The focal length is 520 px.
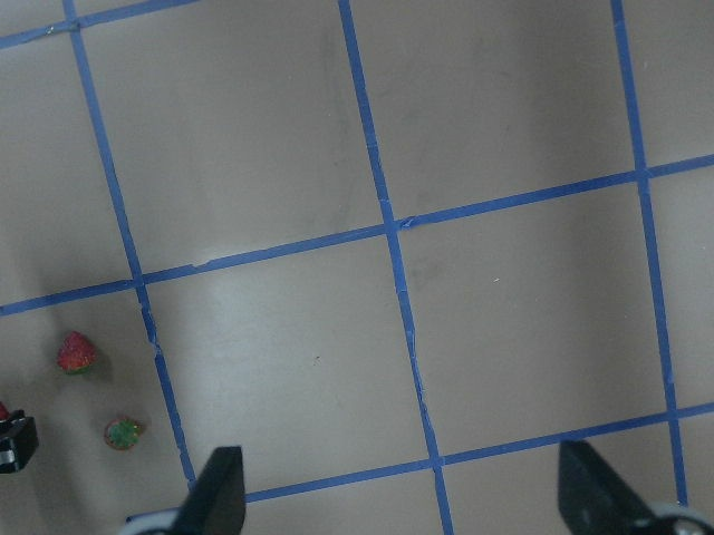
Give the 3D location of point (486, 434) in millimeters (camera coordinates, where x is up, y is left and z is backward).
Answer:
(-163, -126, -510)

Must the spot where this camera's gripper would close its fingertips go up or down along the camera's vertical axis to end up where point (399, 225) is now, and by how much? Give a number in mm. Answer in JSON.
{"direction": "up", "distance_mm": 98}

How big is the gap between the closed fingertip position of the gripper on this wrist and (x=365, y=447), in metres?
0.372

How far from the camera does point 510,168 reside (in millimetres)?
475

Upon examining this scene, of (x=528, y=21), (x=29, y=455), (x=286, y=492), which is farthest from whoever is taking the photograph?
(x=286, y=492)

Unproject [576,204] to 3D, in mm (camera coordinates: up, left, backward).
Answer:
(60, -201, -479)

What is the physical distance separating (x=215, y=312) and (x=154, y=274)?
0.222 feet

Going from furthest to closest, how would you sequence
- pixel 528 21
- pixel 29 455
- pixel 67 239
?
pixel 67 239
pixel 528 21
pixel 29 455

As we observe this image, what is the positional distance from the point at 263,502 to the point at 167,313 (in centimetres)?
21.3

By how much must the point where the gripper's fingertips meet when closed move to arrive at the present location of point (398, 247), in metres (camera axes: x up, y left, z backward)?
(0.078, -0.025, -0.325)

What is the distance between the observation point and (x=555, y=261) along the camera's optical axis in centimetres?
48.6

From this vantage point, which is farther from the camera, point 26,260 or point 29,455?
point 26,260

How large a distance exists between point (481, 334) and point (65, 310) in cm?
40.0

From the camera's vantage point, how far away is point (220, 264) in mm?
489

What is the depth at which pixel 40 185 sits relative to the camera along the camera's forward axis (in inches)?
18.89

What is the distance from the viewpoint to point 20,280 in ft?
1.616

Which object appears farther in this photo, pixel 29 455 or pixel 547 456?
pixel 547 456

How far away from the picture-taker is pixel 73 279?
1.614ft

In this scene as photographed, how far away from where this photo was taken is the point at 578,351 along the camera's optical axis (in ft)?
1.635

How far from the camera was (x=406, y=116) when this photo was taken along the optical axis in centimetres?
46.9

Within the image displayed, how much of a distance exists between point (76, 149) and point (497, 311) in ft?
1.375

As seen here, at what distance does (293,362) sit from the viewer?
502 mm

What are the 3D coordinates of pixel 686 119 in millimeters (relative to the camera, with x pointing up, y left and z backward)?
(135, -297, -467)

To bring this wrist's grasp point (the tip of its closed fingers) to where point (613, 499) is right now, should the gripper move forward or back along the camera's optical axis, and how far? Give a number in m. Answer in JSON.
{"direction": "back", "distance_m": 0.045}

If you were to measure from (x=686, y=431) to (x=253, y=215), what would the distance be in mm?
471

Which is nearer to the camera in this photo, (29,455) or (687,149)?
(29,455)

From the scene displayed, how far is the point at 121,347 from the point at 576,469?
46.6cm
